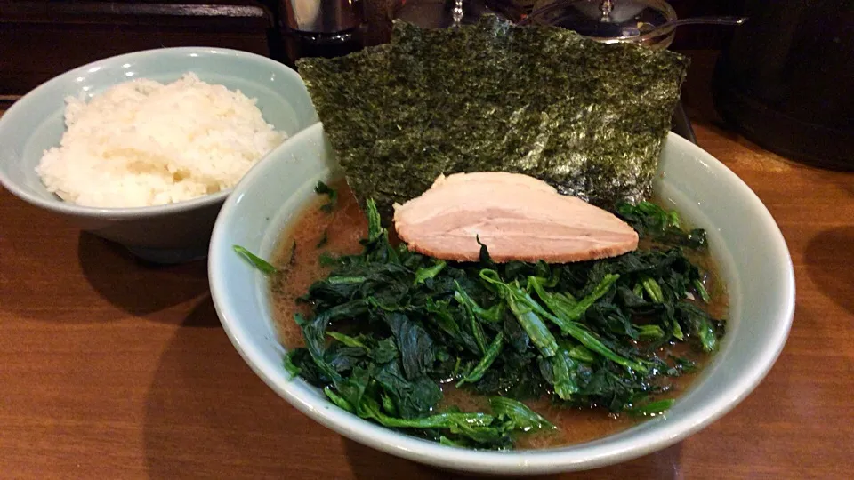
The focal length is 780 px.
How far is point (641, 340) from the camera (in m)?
0.286
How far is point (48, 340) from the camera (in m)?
0.324
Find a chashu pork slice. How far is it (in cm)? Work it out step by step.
Pixel: (508, 222)
Edge pixels: (394, 212), (636, 233)
Size in pixels = sqrt((636 - 394)^2 + (233 - 212)^2) = 243 px
Real size: about 9.8 cm
Distance = focal length * real size / size in pixels = 780 * 9.8 / 243 = 31.5 cm
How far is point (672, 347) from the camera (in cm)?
28.5
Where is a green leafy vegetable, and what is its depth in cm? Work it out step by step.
Pixel: (496, 338)
Edge pixels: (286, 356), (721, 327)
Size in pixels = sqrt((721 - 286)^2 + (356 - 327)^2) = 436 px
Real size: about 15.4 cm
Distance = focal length * real size / size in pixels = 780 * 15.4 / 436 = 27.6 cm
